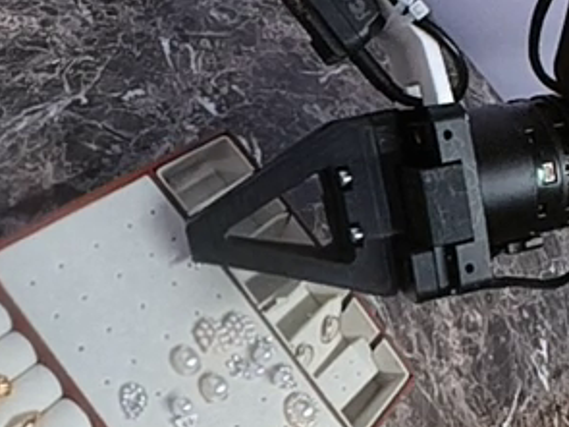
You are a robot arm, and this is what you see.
**Question:** Depth estimate for the spot at pixel <396, 140>, please.
(A) 0.060 m
(B) 0.241 m
(C) 0.030 m
(D) 0.120 m
**Answer:** (B) 0.241 m

**Question:** 0.72 m: is the spot at pixel <328, 358> farther than that from the camera?
(A) No
(B) Yes
**Answer:** (A) No

**Question:** Estimate how far from the lens the spot at pixel <251, 344> is.
(A) 0.264 m
(B) 0.515 m
(C) 0.135 m
(D) 0.069 m
**Answer:** (A) 0.264 m

**Question:** What's the as-the-crow-flies distance from the spot at pixel <535, 321> to the spot at pixel <371, 223>?
(A) 0.289 m
(B) 0.567 m
**Answer:** (A) 0.289 m

**Question:** I'd like to know which is nearer the camera: the spot at pixel <463, 397> or the spot at pixel <321, 350>.
(A) the spot at pixel <463, 397>
(B) the spot at pixel <321, 350>
**Answer:** (B) the spot at pixel <321, 350>

**Question:** Check: the spot at pixel <371, 223> nearer than 0.1 m to camera?
(A) No
(B) Yes
**Answer:** (A) No

**Question:** The spot at pixel <535, 321> closer than 0.81 m to the lens?
(A) No
(B) Yes
**Answer:** (B) Yes

